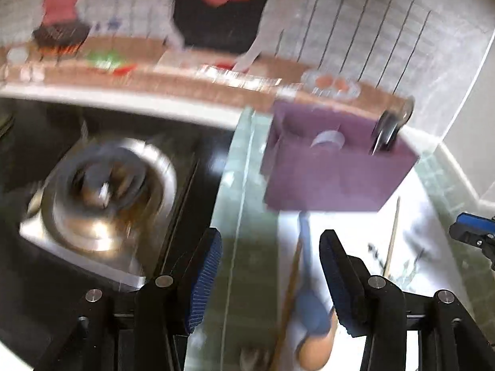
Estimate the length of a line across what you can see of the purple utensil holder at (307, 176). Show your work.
Real span ≈ 12.9 cm
Opposite edges: (330, 210), (348, 113)
Apparent span = √((348 - 330)² + (210 - 113)²) = 99 px
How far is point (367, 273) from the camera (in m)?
0.079
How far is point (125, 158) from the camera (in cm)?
25.5
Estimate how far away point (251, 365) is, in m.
0.160
